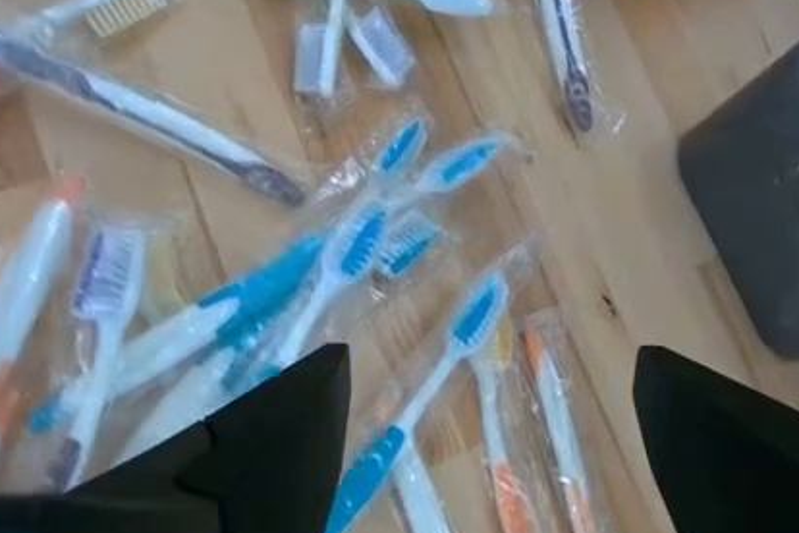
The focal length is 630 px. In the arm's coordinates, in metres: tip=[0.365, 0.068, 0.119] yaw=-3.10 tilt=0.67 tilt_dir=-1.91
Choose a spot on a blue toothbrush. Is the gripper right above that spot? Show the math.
Blue toothbrush: pixel (475, 321)
Spot straight below the gripper: (361, 400)
Gap right in the picture ≈ 0.036 m
Gap up in the picture ≈ 0.028 m
Picture right, in the arm's axes = (cos(yaw), sin(yaw)) = (cos(-3.10), sin(-3.10)) = (-0.999, -0.042)
Picture up, in the arm's axes = (-sin(yaw), cos(yaw)) = (0.042, -0.999)
Move = gap right * picture right + gap up * picture up = 0.036 * (-0.999, -0.042) + 0.028 * (0.042, -0.999) = (-0.035, -0.029) m
New position = tip + move = (0.365, 0.068) + (-0.035, -0.029) = (0.330, 0.039) m
Length of the move = sqrt((-0.035)^2 + (-0.029)^2) = 0.045 m
Lined up (within 0.02 m)? 0.045 >= 0.02, so no
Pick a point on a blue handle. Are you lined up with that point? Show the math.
Blue handle: pixel (367, 474)
Spot straight below the gripper: (361, 400)
Gap right in the picture ≈ 0.000 m
Gap up in the picture ≈ -0.025 m
Picture right, in the arm's axes = (cos(yaw), sin(yaw)) = (cos(-3.10), sin(-3.10)) = (-0.999, -0.042)
Picture up, in the arm's axes = (-sin(yaw), cos(yaw)) = (0.042, -0.999)
Move = gap right * picture right + gap up * picture up = 0.000 * (-0.999, -0.042) + (-0.025) * (0.042, -0.999) = (-0.001, 0.025) m
New position = tip + move = (0.365, 0.068) + (-0.001, 0.025) = (0.364, 0.093) m
Length of the move = sqrt((-0.001)^2 + 0.025^2) = 0.025 m
Lined up (within 0.02 m)? 0.025 >= 0.02, so no
